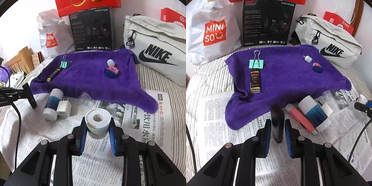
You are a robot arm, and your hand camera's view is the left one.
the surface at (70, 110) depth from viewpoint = 0.195m
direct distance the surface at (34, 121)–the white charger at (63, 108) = 0.108m
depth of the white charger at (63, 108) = 0.180m
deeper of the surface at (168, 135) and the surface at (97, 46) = The surface at (97, 46)
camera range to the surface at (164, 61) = 0.200m
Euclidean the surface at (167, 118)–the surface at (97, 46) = 0.428m
